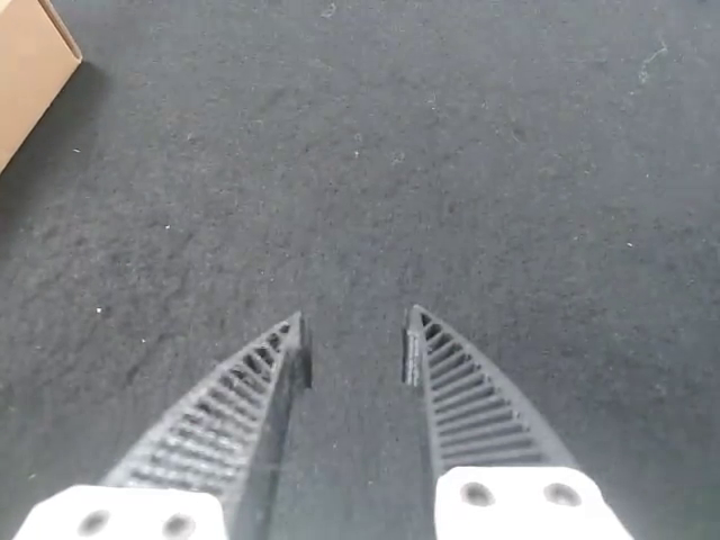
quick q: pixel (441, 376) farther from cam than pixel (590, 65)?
no
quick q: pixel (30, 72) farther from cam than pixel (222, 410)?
yes
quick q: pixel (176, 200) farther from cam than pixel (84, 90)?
no
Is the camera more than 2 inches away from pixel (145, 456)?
yes
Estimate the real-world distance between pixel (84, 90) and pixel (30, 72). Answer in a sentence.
The Euclidean distance from pixel (84, 90) to pixel (30, 72) measures 1.0 inches.
